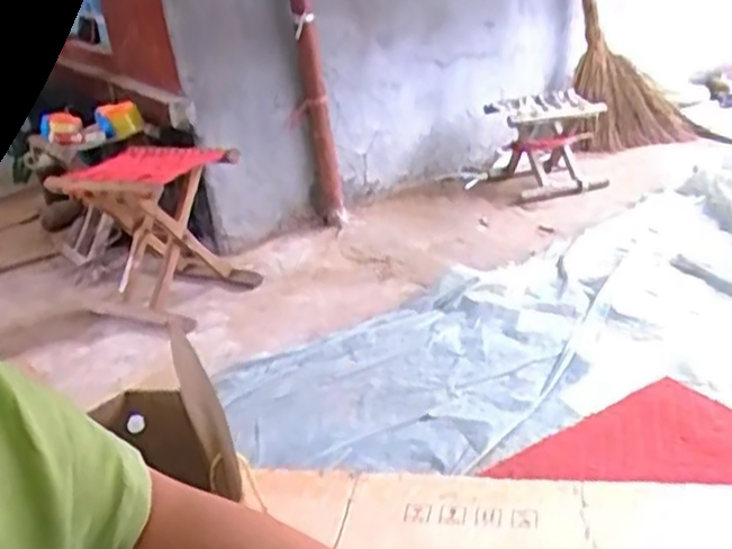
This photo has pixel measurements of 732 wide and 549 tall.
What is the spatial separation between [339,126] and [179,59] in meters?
0.470

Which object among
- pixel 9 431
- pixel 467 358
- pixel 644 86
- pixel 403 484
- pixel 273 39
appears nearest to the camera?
pixel 9 431

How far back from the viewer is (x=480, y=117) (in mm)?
2474

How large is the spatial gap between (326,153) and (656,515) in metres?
1.279

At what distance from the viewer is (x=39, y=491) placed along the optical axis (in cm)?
31.2

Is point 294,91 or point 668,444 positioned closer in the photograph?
point 668,444

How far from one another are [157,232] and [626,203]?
4.097 ft

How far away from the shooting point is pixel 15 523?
0.303 metres

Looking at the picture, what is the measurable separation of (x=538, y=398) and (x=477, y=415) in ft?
0.349

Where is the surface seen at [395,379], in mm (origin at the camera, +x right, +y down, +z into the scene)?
(52, 186, 1422)

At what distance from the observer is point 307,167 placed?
2100 millimetres

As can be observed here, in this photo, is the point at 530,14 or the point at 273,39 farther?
the point at 530,14

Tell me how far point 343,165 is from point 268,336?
73.1 centimetres

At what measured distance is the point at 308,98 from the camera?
1.984m

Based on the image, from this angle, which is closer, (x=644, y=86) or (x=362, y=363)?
(x=362, y=363)

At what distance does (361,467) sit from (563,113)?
142.8 cm

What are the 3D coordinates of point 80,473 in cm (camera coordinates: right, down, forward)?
(-11.8, 8.2, 33.3)

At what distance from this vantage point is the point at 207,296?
6.083 feet

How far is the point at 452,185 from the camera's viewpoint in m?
2.369

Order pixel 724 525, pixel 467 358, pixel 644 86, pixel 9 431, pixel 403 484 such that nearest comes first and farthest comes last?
pixel 9 431 < pixel 724 525 < pixel 403 484 < pixel 467 358 < pixel 644 86

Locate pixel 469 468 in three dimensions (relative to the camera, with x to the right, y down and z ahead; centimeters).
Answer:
(14.9, 27.9, 115.6)

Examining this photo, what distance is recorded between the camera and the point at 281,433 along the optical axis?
53.15 inches

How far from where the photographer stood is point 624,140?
278.7 centimetres
